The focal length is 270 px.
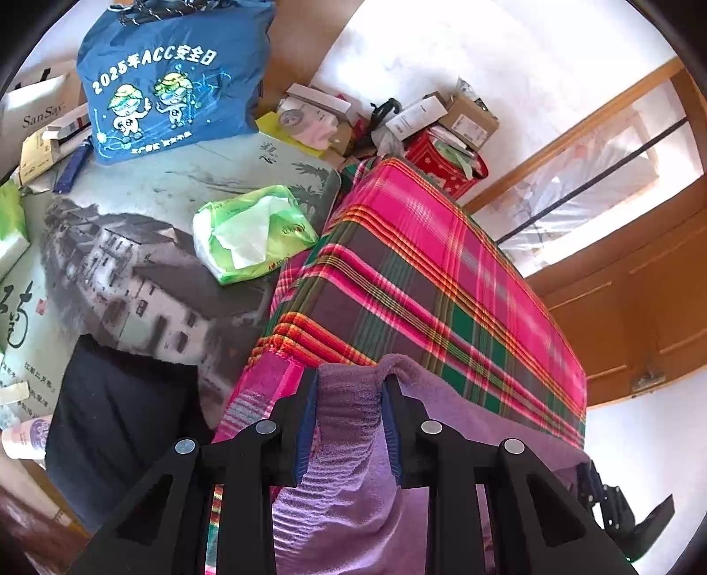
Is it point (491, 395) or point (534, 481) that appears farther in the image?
point (491, 395)

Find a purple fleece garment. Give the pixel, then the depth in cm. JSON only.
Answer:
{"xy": [340, 508], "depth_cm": 11.9}

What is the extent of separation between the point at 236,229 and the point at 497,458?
303mm

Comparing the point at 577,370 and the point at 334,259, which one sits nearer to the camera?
the point at 334,259

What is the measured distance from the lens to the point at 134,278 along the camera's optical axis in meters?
0.240

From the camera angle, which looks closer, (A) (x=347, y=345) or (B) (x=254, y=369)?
(B) (x=254, y=369)

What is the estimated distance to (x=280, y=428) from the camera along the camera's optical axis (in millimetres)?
75

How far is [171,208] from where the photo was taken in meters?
0.287

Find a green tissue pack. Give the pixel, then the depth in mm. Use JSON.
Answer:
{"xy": [251, 234], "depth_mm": 287}

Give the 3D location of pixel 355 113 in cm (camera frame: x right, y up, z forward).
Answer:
(1.3, 82.4, 97.0)

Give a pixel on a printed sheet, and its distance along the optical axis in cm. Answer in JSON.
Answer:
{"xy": [132, 265], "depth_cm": 24.2}

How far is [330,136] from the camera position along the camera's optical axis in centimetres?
84.8

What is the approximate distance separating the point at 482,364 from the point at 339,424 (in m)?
0.236

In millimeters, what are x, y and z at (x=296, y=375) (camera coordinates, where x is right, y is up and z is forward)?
(-39, -49, 180)

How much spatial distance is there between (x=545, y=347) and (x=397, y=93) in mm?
1092

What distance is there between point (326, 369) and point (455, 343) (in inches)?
7.71

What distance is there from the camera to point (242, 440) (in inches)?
2.67

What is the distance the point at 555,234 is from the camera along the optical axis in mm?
1381

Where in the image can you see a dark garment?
(119, 406)

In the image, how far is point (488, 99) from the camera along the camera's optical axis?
2.529ft

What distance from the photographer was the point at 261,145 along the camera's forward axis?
1.317ft

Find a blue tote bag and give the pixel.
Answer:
[172,79]
